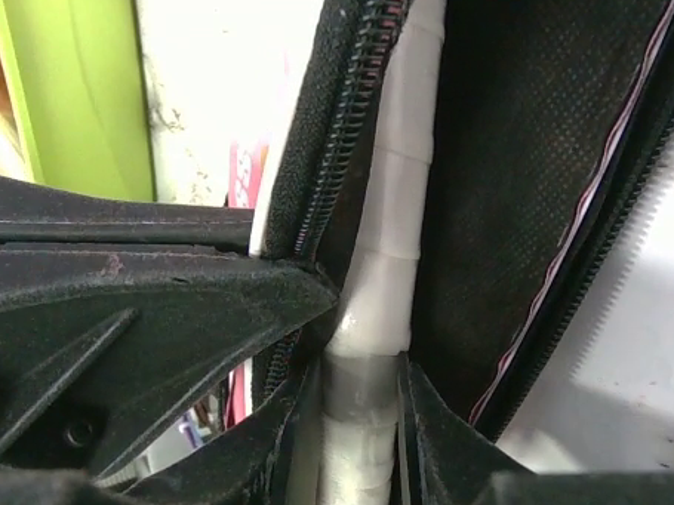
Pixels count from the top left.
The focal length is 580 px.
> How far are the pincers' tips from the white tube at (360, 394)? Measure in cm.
Around 0.7 centimeters
